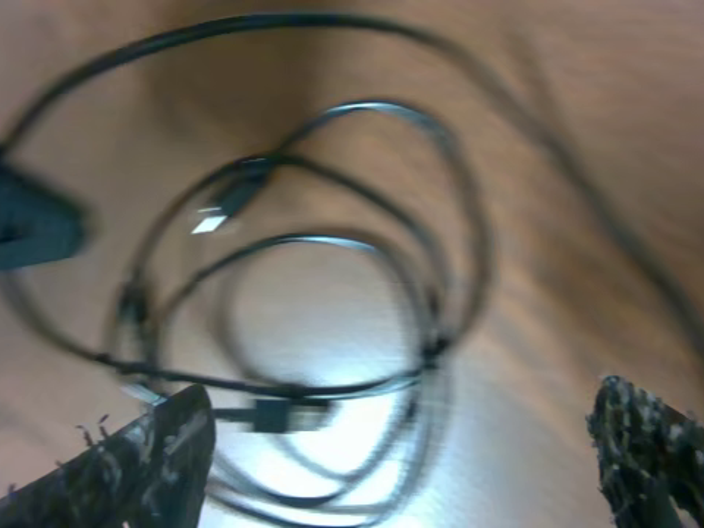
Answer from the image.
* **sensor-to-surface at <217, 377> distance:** 241 mm
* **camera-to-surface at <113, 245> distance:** 277 mm
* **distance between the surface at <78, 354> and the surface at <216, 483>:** 112 mm
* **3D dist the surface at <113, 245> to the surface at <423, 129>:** 184 mm
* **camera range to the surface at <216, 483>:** 236 mm
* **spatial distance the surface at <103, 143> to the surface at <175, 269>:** 94 mm
